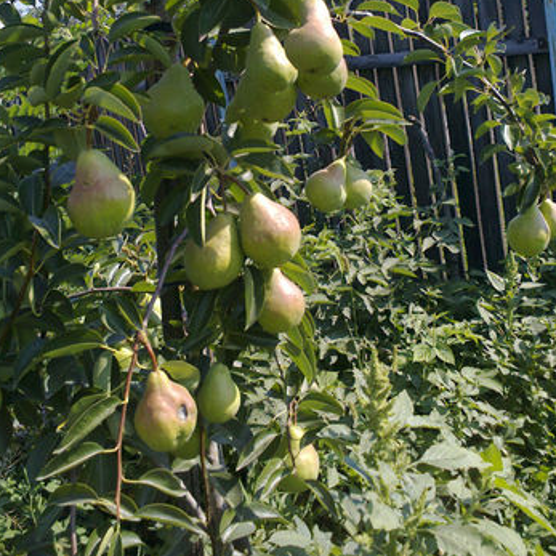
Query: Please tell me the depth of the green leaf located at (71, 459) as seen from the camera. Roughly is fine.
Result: 38 inches.
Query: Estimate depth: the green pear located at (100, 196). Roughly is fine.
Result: 39 inches.
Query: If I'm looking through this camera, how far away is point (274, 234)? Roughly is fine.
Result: 39 inches.
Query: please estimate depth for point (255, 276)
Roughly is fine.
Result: 40 inches.
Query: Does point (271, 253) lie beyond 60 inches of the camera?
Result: No.
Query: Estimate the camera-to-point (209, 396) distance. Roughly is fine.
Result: 41 inches.
